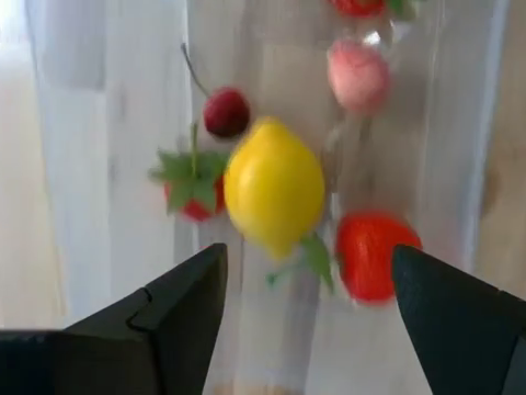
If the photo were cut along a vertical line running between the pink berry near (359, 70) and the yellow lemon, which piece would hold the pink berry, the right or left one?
Right
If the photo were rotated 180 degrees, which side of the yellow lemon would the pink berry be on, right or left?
Left
